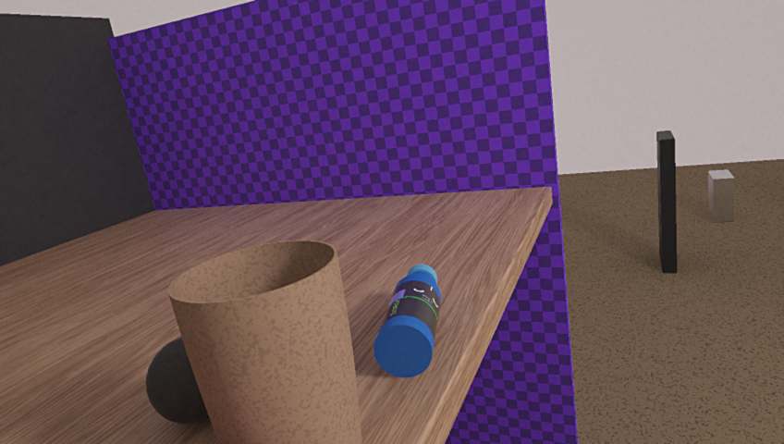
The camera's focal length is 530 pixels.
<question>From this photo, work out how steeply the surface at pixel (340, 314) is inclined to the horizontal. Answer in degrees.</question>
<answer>89°</answer>
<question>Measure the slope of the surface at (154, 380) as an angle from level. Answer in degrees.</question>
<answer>62°</answer>
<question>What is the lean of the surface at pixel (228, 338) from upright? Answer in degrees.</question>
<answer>1°</answer>
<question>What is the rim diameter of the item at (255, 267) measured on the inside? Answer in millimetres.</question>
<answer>90 millimetres</answer>
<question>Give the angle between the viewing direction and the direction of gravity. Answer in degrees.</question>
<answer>75°</answer>
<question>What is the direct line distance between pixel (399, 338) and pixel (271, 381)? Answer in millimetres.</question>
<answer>132 millimetres</answer>
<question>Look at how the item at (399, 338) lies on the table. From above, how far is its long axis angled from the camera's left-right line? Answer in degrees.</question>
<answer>81°</answer>
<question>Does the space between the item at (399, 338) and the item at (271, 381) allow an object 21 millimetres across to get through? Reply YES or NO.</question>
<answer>YES</answer>
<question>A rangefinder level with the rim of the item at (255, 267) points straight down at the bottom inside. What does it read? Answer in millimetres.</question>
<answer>119 millimetres</answer>
